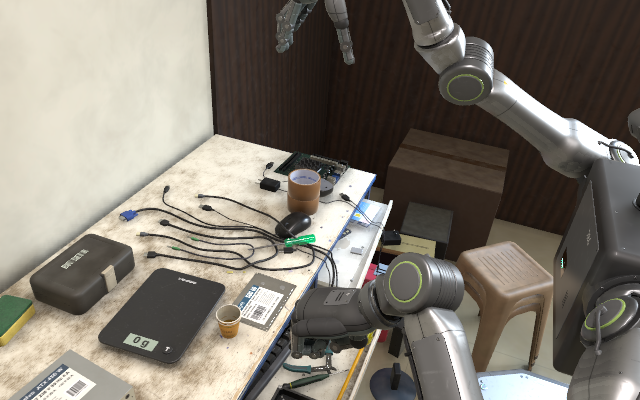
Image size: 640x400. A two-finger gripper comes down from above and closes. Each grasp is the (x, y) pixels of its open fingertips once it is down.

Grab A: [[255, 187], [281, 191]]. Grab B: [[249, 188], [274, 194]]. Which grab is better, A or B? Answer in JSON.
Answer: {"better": "A", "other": "misses"}

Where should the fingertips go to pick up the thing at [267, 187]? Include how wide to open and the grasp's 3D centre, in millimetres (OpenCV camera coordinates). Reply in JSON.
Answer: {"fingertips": [[254, 186], [285, 188]], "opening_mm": 88, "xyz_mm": [-143, -36, 1432]}

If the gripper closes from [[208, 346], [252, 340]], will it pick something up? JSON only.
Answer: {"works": false, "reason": "misses"}

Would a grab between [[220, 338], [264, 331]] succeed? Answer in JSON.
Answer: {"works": false, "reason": "slips"}

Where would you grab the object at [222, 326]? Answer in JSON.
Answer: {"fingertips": [[211, 326], [246, 323]]}

